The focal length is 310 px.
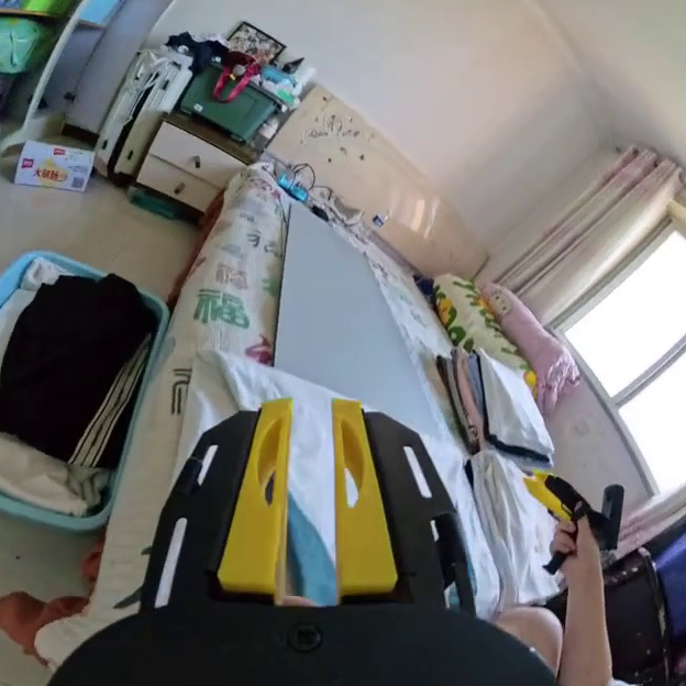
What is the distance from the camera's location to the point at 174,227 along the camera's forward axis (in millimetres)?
1452

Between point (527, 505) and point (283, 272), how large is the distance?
0.882 meters

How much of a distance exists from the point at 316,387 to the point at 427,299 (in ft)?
5.888

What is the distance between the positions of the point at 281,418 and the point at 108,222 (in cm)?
157.6

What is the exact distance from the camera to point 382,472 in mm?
83

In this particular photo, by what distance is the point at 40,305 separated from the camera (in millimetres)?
417

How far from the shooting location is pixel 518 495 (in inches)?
26.45

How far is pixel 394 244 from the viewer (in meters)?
2.408

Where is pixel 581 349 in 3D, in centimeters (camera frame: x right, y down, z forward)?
(177.6, -2.6, 194.0)

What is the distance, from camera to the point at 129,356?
1.719ft

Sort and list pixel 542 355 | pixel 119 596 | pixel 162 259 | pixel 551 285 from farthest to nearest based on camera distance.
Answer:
1. pixel 551 285
2. pixel 542 355
3. pixel 162 259
4. pixel 119 596

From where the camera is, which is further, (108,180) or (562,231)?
(562,231)

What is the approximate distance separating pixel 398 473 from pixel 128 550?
0.268m

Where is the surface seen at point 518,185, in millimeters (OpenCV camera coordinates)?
(1514, -1396, 2292)

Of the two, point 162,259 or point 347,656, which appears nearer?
point 347,656

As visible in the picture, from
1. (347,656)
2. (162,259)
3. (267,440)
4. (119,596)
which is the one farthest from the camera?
(162,259)

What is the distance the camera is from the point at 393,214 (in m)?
2.284

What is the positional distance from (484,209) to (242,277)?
8.251ft

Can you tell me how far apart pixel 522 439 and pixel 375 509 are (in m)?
0.960

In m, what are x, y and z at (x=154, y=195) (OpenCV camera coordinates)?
(-0.971, -0.833, 1.376)

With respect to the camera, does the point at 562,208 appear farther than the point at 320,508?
Yes

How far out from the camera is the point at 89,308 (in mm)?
484

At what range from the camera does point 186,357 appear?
375 millimetres
